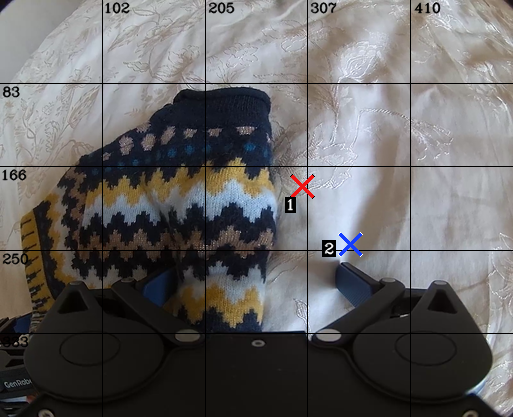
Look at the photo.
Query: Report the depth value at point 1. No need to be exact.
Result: about 13 centimeters
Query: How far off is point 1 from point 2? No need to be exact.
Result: about 4 centimeters
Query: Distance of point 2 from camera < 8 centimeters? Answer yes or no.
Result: no
